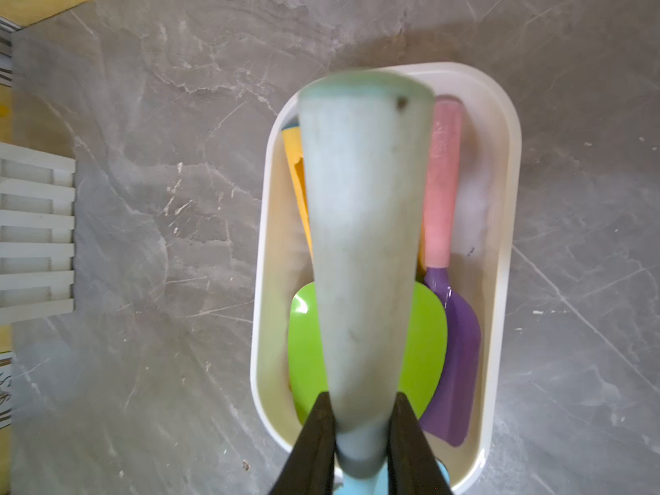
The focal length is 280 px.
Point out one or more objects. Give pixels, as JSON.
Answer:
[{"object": "pale blue shovel", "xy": [363, 240]}]

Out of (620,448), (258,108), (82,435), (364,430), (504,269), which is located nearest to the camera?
(364,430)

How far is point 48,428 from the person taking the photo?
0.46 m

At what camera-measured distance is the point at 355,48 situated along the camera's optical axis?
0.25 meters

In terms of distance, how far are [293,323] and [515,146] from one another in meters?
0.19

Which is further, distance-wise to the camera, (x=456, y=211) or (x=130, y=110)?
(x=130, y=110)

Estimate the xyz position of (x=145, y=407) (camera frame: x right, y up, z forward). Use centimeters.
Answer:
(-22.7, -18.5, 36.8)

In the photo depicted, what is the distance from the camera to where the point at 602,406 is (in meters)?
0.17

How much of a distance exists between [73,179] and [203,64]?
0.26 m

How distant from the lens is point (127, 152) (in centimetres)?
38.1

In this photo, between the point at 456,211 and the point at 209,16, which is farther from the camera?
the point at 209,16

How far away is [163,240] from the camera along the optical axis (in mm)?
355

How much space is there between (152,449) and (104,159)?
353 millimetres

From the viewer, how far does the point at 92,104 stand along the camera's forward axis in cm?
41.1

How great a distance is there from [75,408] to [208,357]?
26.8 centimetres

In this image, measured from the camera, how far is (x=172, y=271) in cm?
34.9

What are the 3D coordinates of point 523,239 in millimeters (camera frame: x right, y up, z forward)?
(143, 5, 192)

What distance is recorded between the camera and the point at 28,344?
48.2 centimetres
